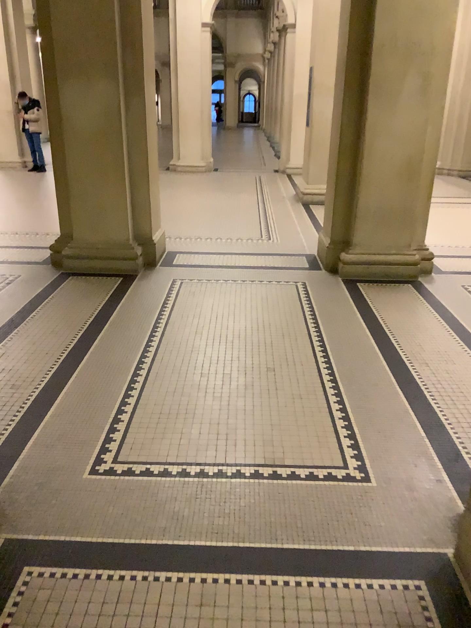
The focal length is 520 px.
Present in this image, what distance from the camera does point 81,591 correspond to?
5.50 ft

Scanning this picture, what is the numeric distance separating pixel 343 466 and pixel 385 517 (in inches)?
12.6

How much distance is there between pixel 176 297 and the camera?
4293 millimetres

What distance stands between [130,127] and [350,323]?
2677mm

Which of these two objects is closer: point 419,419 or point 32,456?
point 32,456

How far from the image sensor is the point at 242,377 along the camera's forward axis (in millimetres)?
3059

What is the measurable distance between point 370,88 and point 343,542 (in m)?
3.81

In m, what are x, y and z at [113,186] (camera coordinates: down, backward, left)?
(-1.12, -4.82, 1.13)

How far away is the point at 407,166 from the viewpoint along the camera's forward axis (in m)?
4.61

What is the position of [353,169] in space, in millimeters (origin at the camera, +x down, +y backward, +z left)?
(-1236, -4668, -1065)

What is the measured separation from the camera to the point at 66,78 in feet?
14.5

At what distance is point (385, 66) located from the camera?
4375 millimetres

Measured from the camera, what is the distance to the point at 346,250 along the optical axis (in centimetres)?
493

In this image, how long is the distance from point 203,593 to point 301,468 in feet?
2.49

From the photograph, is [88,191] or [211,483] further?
[88,191]

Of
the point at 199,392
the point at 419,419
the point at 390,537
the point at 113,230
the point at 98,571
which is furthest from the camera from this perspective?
the point at 113,230

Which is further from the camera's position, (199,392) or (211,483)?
(199,392)

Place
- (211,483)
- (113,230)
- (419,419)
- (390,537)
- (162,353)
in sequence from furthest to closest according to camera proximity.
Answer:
(113,230), (162,353), (419,419), (211,483), (390,537)

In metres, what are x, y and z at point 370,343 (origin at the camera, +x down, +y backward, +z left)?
(0.25, -3.52, -0.92)

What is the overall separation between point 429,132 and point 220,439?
3434mm

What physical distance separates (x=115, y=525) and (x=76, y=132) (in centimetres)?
363

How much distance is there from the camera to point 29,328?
366 centimetres

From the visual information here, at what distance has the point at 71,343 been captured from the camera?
3.44 m
